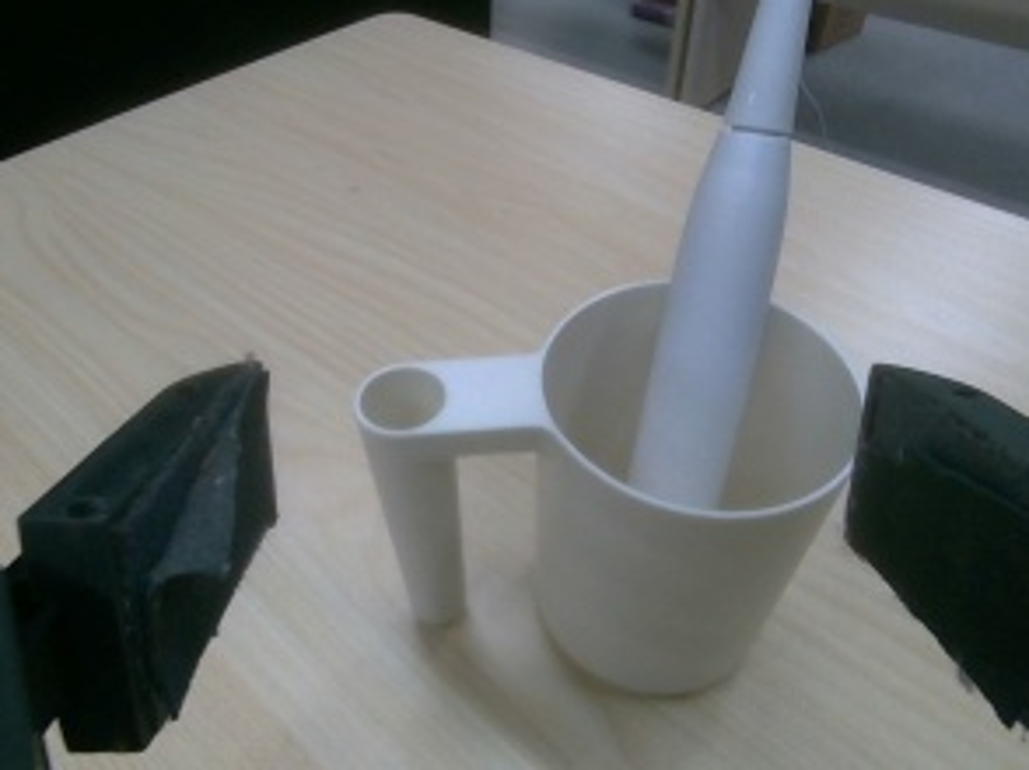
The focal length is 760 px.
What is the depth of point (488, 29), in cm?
158.7
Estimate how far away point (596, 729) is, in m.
0.215
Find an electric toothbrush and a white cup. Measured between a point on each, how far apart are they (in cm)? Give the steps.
Electric toothbrush: pixel (729, 225), depth ≈ 17.3 cm
White cup: pixel (684, 519), depth ≈ 15.1 cm
Gap across the image ≈ 6.4 cm
Depth gap = 17.3 - 15.1 = 2.2 cm
Total distance = √(gap across the image² + depth gap²) = √(6.4² + 2.2²) = 6.8 cm
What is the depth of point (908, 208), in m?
0.402
